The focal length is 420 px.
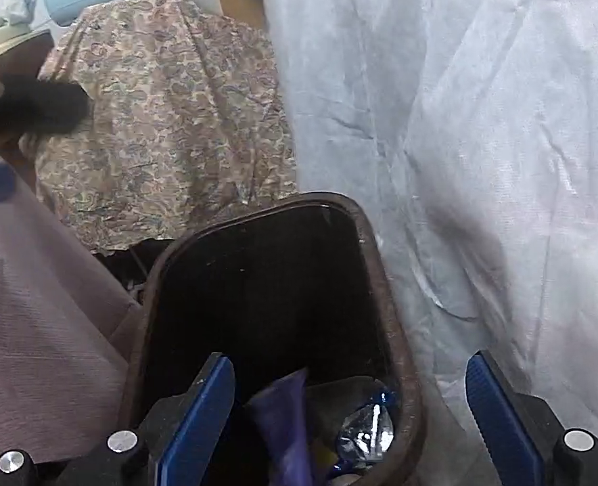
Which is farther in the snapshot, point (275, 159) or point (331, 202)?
point (275, 159)

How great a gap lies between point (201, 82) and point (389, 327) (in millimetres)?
665

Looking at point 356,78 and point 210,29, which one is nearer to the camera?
point 356,78

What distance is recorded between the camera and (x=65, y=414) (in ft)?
0.776

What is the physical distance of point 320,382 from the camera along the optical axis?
56.8 centimetres

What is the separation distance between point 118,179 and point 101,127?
119mm

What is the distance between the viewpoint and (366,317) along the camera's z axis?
1.529ft

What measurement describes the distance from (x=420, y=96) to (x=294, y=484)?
0.335 meters

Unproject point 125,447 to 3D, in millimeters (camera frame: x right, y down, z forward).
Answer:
(-36, 41, 72)

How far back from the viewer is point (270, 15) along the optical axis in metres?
0.537

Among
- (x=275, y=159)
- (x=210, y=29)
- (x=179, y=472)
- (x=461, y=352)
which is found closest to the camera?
(x=179, y=472)

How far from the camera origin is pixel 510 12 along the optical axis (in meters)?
0.158

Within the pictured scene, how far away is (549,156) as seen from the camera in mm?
160

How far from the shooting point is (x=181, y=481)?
0.072m

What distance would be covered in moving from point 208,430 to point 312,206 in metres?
0.320

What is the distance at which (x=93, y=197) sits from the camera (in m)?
0.789

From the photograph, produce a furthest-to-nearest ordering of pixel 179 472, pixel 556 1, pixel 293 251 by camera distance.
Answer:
pixel 293 251, pixel 556 1, pixel 179 472

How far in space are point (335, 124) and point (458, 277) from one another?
241mm

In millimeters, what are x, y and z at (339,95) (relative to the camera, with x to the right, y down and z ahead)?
(42, -163, 438)

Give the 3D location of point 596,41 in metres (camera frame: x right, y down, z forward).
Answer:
(0.118, -0.084, 0.123)

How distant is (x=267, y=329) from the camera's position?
1.615 ft

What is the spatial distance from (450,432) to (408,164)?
307 millimetres

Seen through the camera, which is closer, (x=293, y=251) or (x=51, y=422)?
(x=51, y=422)
